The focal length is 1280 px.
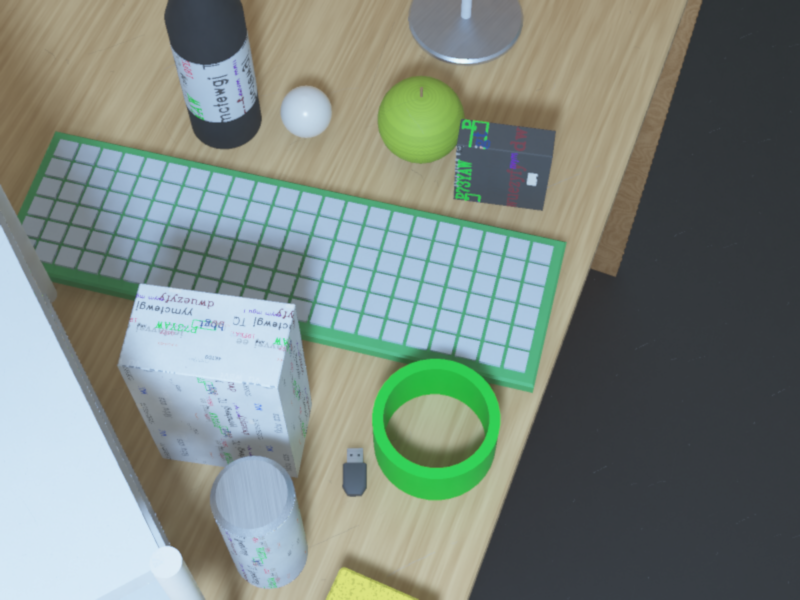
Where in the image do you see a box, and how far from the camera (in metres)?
(218, 376), 0.798 metres

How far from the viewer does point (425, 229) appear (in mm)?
1021

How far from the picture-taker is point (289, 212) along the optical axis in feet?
3.38

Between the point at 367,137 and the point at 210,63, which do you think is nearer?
the point at 210,63

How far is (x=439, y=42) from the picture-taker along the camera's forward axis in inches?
43.96

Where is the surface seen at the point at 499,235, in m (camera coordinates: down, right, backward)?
(-0.051, 0.079, -1.019)

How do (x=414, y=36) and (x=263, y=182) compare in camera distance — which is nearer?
(x=263, y=182)

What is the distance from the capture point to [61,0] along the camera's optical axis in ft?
3.77

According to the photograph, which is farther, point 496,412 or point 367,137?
point 367,137

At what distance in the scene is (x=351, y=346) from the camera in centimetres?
98.2

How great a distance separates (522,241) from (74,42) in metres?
0.44

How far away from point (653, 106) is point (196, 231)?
60.0 centimetres

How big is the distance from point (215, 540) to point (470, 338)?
0.24 meters

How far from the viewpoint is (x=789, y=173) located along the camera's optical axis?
1.82m

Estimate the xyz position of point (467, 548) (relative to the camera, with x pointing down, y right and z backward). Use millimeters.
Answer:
(178, 48, -921)

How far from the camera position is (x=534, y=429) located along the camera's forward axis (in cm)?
164.3

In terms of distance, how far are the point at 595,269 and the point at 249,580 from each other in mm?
957

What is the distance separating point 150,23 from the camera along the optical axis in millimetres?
1137

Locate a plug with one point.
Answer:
(354, 473)
